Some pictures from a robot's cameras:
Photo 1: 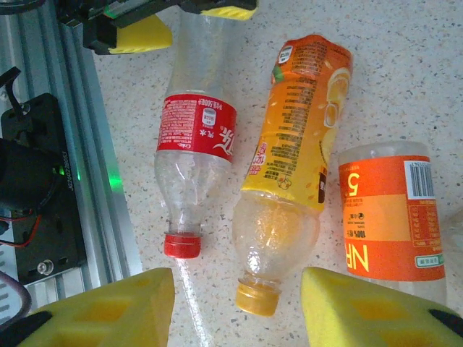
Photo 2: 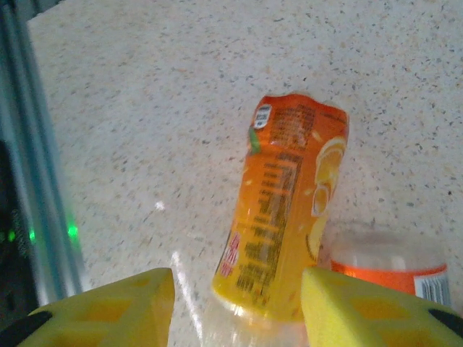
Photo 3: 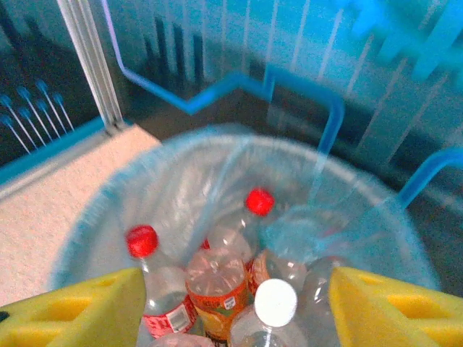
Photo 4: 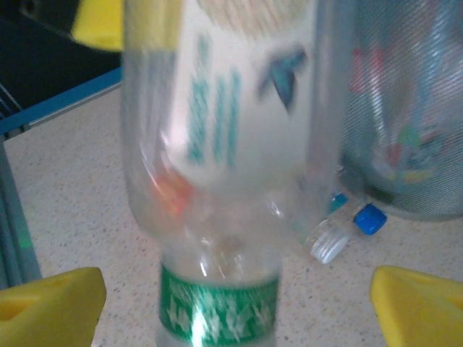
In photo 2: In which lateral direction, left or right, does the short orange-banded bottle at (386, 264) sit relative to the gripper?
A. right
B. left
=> A
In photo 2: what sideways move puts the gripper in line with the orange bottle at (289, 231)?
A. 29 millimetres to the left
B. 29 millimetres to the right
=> B
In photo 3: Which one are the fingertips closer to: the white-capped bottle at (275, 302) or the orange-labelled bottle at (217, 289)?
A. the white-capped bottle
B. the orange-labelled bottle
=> A
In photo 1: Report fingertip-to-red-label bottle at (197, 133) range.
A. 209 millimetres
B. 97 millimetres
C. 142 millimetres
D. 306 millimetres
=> C
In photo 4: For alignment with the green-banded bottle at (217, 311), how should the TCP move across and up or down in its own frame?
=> 6 millimetres to the left / 0 millimetres down
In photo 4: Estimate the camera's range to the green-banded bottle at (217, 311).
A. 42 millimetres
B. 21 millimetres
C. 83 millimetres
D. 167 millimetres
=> C
